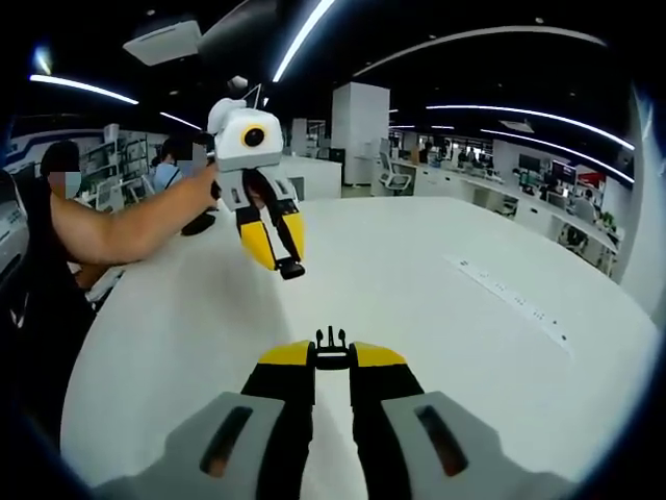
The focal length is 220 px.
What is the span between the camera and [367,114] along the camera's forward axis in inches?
163.41

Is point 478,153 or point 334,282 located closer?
point 334,282

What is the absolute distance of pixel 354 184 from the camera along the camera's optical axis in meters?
4.695

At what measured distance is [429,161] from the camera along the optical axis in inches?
137.36

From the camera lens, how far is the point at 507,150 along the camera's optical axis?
349.2 centimetres

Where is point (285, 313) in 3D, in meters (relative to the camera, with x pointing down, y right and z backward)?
(0.072, -0.053, -0.238)

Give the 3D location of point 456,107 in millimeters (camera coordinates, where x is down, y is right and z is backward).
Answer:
(-3298, 2892, -3738)

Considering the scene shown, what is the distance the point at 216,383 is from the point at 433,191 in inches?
115.45

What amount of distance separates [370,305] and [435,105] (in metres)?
5.788

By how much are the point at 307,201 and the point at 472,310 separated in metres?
0.563

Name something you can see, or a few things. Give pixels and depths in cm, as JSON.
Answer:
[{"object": "power strip", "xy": [510, 299], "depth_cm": 24.5}, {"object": "white table", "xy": [416, 281], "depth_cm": 29.7}]

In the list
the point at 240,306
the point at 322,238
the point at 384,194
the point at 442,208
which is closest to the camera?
the point at 240,306

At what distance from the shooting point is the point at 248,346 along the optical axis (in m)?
0.190

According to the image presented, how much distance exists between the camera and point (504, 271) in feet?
1.040

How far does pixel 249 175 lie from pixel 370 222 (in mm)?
340

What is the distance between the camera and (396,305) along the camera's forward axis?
25.2 cm

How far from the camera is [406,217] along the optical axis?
567 millimetres

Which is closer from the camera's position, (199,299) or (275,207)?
(275,207)
